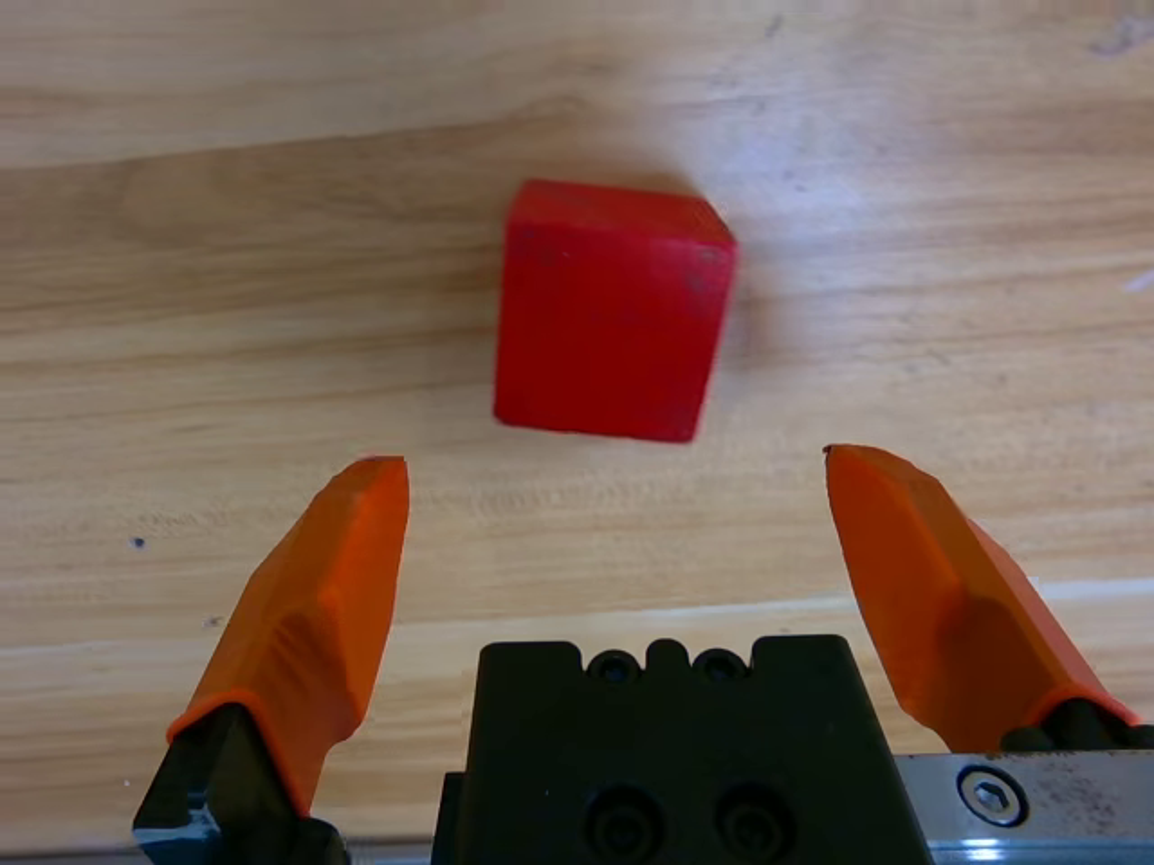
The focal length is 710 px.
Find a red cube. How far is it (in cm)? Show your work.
Position in the image: (619, 274)
Edges: (504, 300), (721, 324)
Size in the image = sqrt((721 - 504)**2 + (324 - 300)**2) = 218 px
Real size ~ 3.8 cm
Depth = focal length * real size / size in the image = 710 * 3.8 / 218 = 12.4 cm
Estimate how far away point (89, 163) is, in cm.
15.1
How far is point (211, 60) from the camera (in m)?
0.14
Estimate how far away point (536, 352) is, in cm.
12.9
